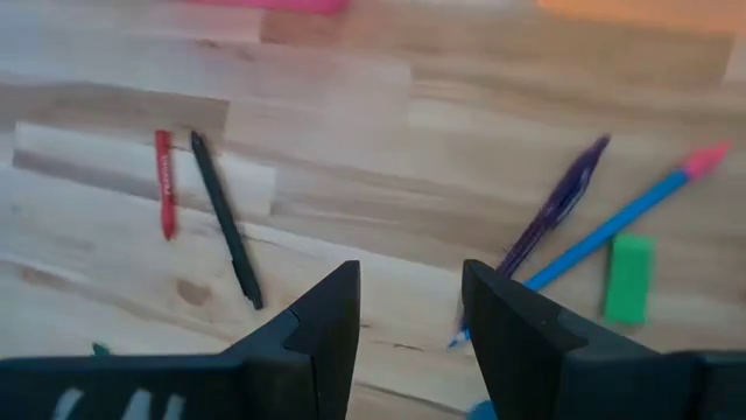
Find the distance between the green eraser and the camera. (in cm) -> 21.1 centimetres.
How far is the fingertip position from the black pen at (230,233)? (in cm) -> 21.6 centimetres.
How much distance separates the camera from the purple pen at (557,209)? (in cm) -> 22.3 centimetres.
Closer to the TCP: the blue pen at (606,228) or the red crayon? -> The blue pen.
